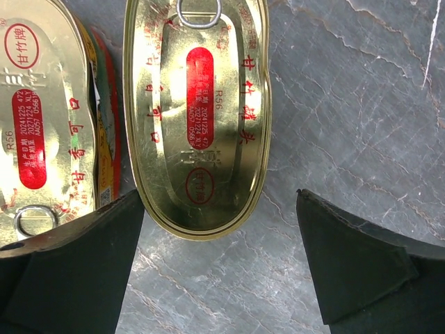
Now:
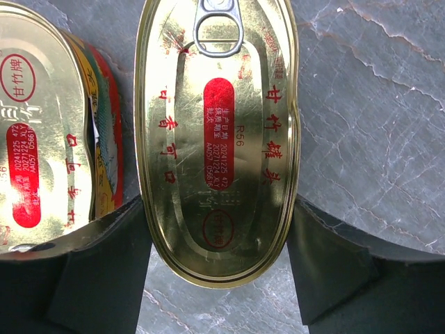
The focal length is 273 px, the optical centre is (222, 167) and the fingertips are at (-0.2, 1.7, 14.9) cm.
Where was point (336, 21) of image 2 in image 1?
out of view
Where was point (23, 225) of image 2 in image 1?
[29, 187]
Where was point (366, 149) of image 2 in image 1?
[341, 113]
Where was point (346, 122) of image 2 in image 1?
[322, 88]
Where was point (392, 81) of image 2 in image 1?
[360, 50]
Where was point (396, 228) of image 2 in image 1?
[371, 185]
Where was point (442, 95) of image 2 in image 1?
[404, 63]
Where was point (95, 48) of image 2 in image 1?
[90, 25]
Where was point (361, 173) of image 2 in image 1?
[338, 135]
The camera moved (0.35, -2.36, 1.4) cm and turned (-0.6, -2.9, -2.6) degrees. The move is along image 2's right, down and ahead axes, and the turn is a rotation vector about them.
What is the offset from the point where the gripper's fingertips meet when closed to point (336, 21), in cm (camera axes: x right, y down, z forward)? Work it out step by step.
Match in image 1: out of view, so can't triangulate
Depth ≈ 15.1 cm
Right of the camera ≈ 6.4 cm
Down from the camera ≈ -8.2 cm
Offset = (right, down, depth) - fingertips = (6.4, -8.2, 15.1) - (-0.2, 1.7, 14.9) = (6.6, -9.9, 0.2) cm
Between the fingers? no
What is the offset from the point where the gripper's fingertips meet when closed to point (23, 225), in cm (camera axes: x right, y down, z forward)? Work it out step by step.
Match in image 1: (29, 187)
Lens distortion: small
Corrected for the turn = (29, 187) rotated by (0.6, 2.9, 2.6) degrees = (49, 175)
Disparity in y = 175 - 225 = -50 px
Pixels from centre = 175 - 167 = 8 px
Depth = (focal length * move down - pixels from centre * move ahead) / disparity = (273 * (-2.36) - 8 * 1.4) / (-50) = (-644.28 - 11.2) / (-50) = -655.48 / (-50) = 13.1 cm
Right of the camera ≈ -9.7 cm
Down from the camera ≈ 2.8 cm
Offset = (right, down, depth) - fingertips = (-9.7, 2.8, 13.1) - (-0.2, 1.7, 14.9) = (-9.5, 1.1, -1.8) cm
Between the fingers? no
